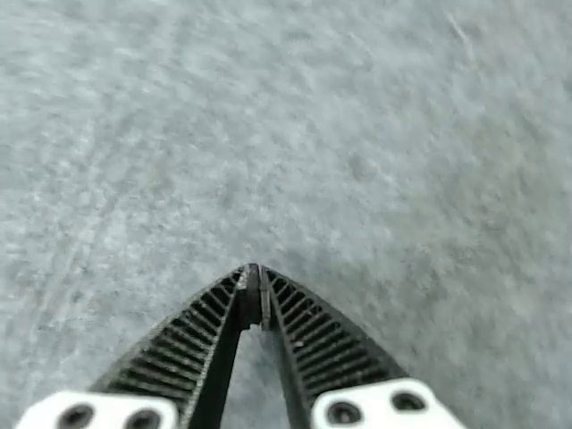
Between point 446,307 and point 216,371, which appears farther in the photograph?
point 446,307

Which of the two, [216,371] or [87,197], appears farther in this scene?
[87,197]

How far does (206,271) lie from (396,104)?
0.094m

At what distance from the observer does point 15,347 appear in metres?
0.135

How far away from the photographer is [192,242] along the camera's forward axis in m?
0.143

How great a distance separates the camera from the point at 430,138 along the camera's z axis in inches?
6.04

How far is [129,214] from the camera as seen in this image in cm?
14.4

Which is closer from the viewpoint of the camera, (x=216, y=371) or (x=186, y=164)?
(x=216, y=371)

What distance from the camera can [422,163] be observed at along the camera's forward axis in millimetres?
152

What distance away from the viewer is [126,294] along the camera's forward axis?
13.9 cm

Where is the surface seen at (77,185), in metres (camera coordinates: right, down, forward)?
(-0.071, -0.009, 0.145)

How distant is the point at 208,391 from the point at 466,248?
105 mm

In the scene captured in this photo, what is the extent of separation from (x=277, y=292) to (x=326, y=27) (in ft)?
0.350

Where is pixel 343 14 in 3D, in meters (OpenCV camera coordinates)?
(0.027, -0.077, 0.162)

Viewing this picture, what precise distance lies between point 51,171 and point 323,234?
100 millimetres

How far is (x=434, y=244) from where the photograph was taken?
0.146 meters

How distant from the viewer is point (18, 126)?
0.149 m

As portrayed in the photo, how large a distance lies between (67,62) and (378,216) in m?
0.130

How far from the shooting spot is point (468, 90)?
15.7 centimetres

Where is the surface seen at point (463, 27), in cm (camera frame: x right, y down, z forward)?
(7.5, -7.3, 16.3)

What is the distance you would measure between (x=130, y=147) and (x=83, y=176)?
0.019 meters
